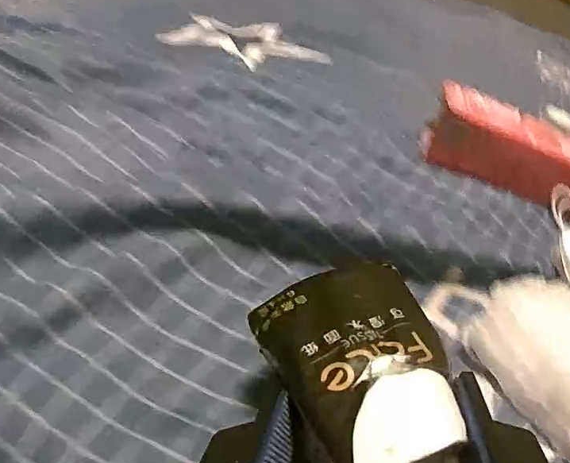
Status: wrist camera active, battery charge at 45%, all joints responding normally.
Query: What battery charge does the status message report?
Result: 45%
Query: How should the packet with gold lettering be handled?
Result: Grip it gently by its sides so that the soft packet is not crushed or torn.
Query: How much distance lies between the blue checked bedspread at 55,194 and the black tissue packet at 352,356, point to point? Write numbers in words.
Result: thirteen centimetres
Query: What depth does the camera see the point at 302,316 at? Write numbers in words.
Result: eleven centimetres
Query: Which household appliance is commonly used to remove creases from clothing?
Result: An iron
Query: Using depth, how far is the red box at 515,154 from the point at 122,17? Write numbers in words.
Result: thirty-six centimetres
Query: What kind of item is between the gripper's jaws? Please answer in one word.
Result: Tissues
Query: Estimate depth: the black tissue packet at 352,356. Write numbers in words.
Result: ten centimetres
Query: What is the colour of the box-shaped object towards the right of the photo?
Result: Red
